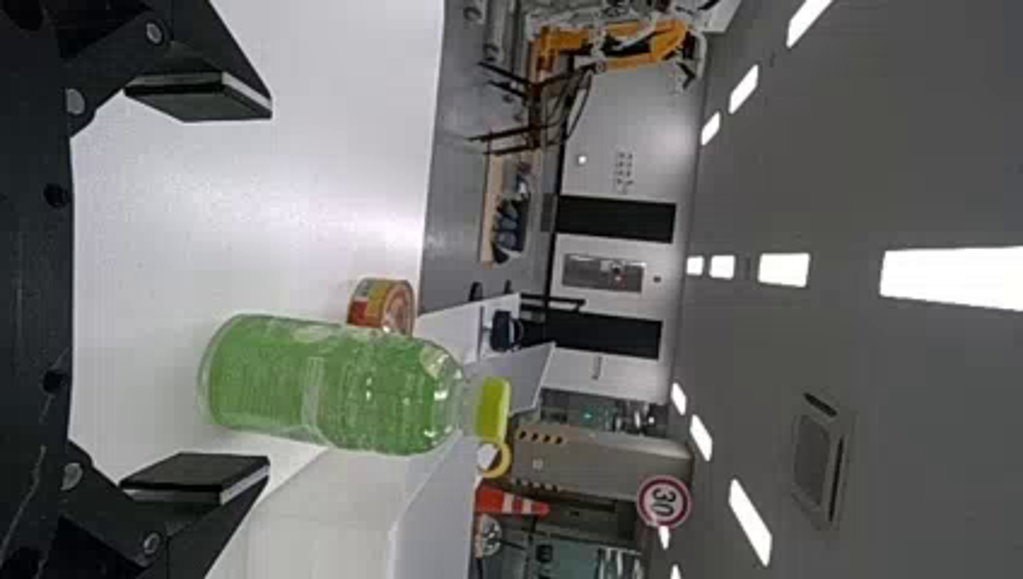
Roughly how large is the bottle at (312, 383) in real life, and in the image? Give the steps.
Real size ≈ 15.3 cm
Opposite edges: (202, 370), (506, 406)
Size in the image = √((506 − 202)² + (406 − 370)²) = 306 px
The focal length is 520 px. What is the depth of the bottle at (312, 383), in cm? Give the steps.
Depth = focal length × real size / size in the image = 520 × 15.3 / 306 = 26.0 cm
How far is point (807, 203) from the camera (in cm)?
466.2
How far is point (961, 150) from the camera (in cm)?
263.5
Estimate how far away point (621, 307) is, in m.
11.23
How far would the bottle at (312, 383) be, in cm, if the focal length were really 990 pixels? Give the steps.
Depth = focal length × real size / size in the image = 990 × 15.3 / 306 = 49.5 cm
